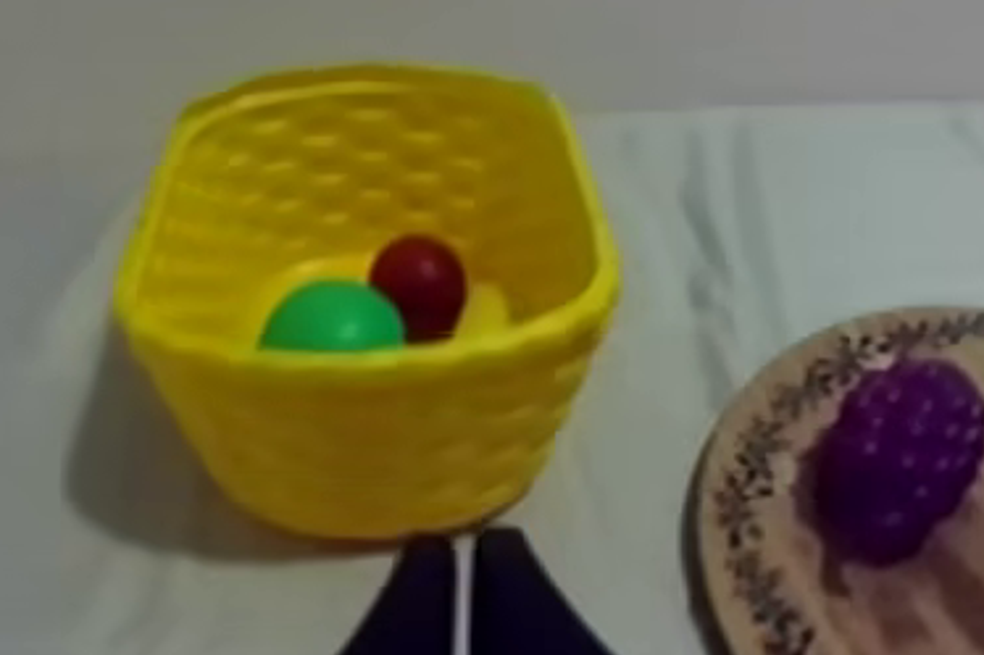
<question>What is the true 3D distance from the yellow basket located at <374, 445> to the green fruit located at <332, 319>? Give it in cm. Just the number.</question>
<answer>8.9</answer>
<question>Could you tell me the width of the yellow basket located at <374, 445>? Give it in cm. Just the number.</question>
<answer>17.5</answer>
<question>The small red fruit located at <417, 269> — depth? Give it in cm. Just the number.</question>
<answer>47.0</answer>
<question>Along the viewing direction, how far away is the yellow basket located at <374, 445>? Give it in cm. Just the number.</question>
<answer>35.0</answer>
